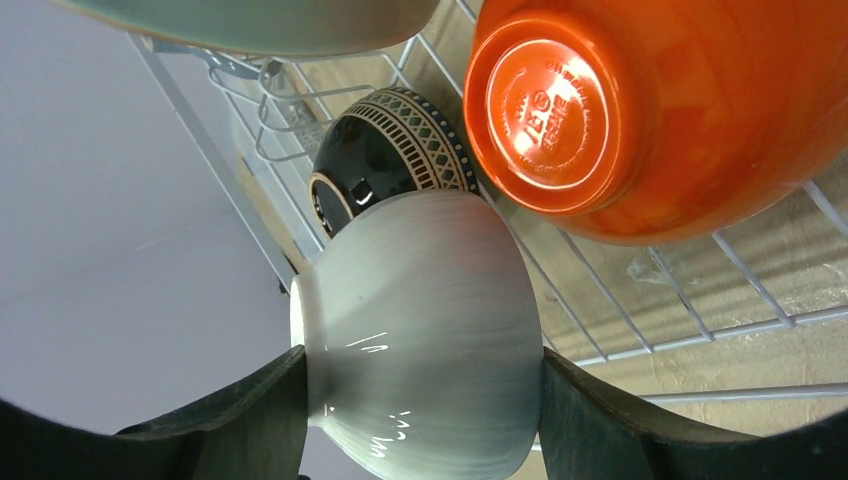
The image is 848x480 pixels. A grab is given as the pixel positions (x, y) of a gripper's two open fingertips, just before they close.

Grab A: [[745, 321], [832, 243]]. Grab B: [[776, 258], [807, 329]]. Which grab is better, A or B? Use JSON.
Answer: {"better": "A", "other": "finger_hits_object"}

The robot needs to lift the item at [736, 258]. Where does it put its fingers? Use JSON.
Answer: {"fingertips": [[734, 275], [832, 259]]}

